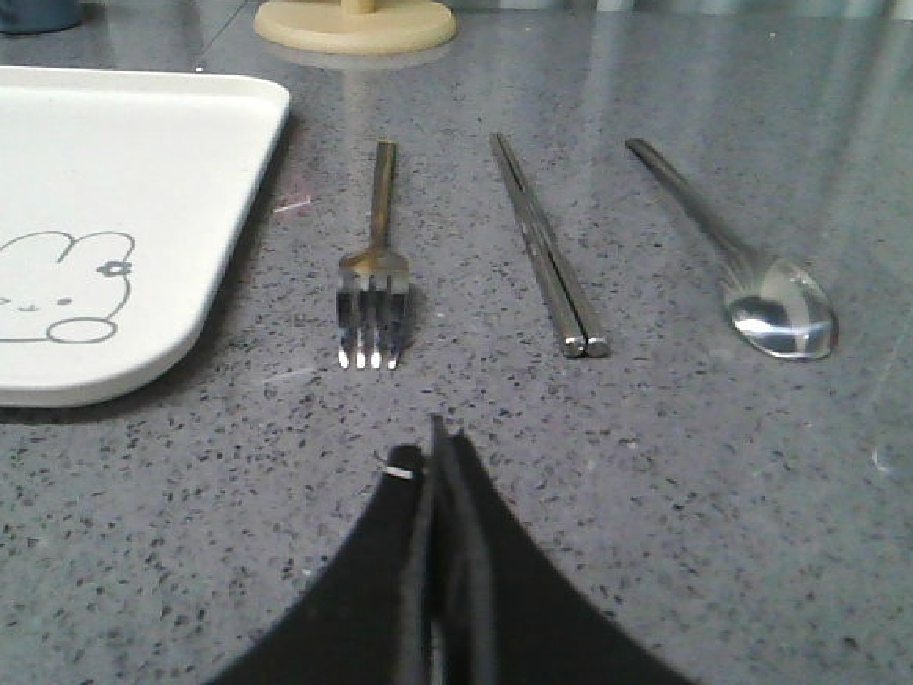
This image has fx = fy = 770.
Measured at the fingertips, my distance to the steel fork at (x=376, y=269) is 15.8 cm.
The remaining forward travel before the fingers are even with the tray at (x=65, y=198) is 21.4 cm.
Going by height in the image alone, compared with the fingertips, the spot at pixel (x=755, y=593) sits lower.
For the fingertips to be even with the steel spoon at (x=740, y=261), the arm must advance 18.4 cm.
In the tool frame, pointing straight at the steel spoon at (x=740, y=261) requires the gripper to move down.
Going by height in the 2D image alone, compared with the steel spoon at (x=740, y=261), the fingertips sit lower.
